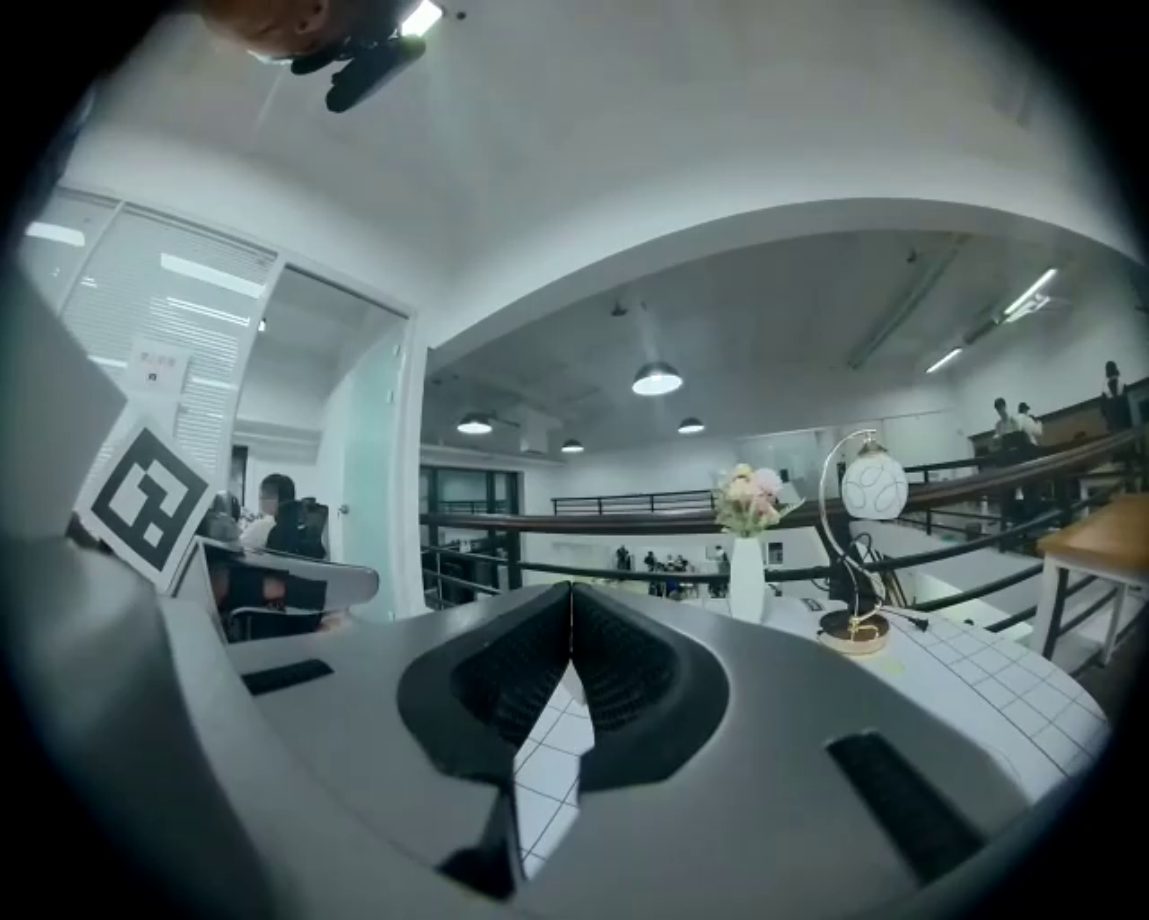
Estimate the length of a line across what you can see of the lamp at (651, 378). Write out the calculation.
Actual size ≈ 46.0 cm
Endpoints: (634, 378), (681, 378)
Size in pixels = 681 − 634 = 47 px
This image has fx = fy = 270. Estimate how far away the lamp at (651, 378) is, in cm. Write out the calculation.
Distance from the camera = focal length × actual size ÷ size in pixels = 270 × 46.0 ÷ 47 = 264.3 cm
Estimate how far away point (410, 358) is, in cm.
157.8
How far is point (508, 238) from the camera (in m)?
1.559
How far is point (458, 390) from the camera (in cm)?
479.6
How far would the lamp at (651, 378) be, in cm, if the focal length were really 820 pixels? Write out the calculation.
Distance from the camera = focal length × actual size ÷ size in pixels = 820 × 46.0 ÷ 47 = 802.6 cm
